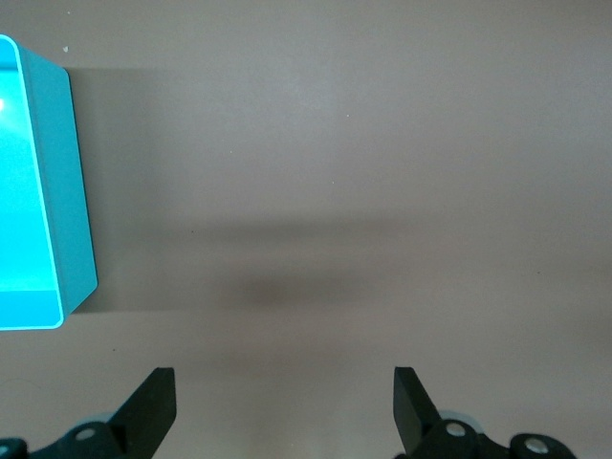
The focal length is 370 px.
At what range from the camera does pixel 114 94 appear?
48.2 centimetres

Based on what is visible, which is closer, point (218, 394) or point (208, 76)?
point (208, 76)

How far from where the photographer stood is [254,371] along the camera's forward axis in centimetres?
58.5

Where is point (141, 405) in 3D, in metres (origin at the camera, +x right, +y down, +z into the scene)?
(-0.055, 0.056, 0.120)

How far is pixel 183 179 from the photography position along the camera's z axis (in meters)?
0.51

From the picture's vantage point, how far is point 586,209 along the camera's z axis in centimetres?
54.8

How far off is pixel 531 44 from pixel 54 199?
63.8 cm

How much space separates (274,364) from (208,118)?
381mm

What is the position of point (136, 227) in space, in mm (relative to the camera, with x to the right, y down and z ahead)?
(-246, -9, 525)

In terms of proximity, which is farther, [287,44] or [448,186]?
[448,186]

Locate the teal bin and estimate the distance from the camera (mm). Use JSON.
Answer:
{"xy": [71, 211], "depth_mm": 473}

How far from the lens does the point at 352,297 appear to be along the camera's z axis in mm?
563

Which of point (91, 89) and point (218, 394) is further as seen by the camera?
point (218, 394)

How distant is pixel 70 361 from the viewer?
56.8 cm

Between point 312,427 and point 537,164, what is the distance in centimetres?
53.9

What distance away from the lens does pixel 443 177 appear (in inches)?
20.75

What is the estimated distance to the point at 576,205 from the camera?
0.55m

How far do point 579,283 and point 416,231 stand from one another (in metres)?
0.28
